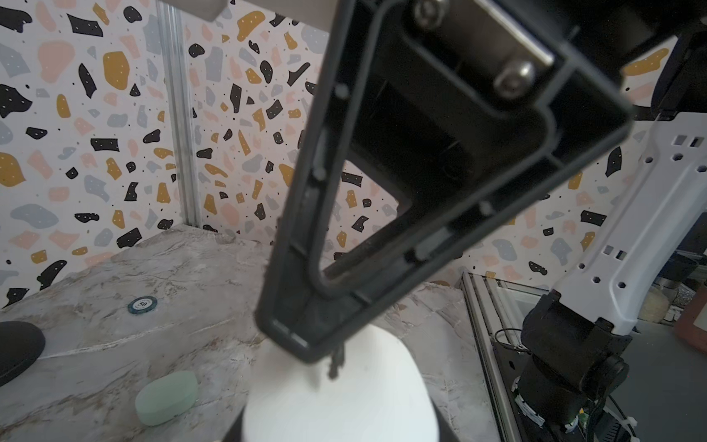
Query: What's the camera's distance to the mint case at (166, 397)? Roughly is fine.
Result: Approximately 283 millimetres.
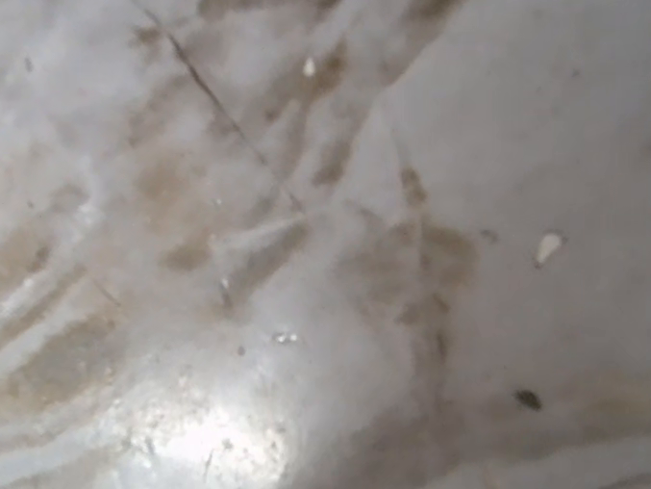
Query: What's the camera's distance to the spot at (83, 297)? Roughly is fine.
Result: Approximately 96 millimetres.
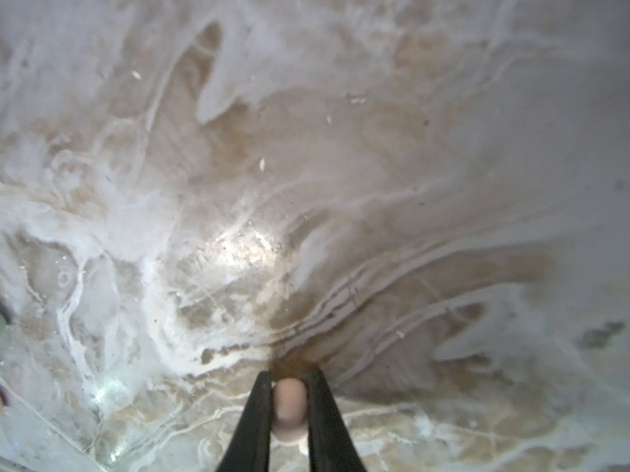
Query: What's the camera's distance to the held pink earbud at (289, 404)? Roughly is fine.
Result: Approximately 85 millimetres.
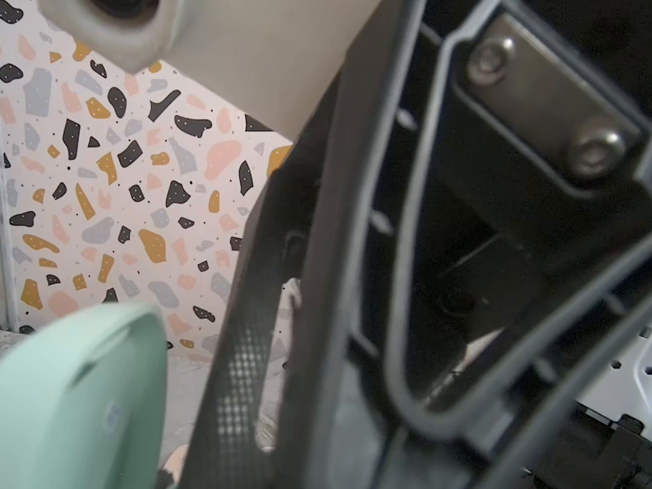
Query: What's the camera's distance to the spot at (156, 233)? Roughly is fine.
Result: Approximately 617 millimetres.
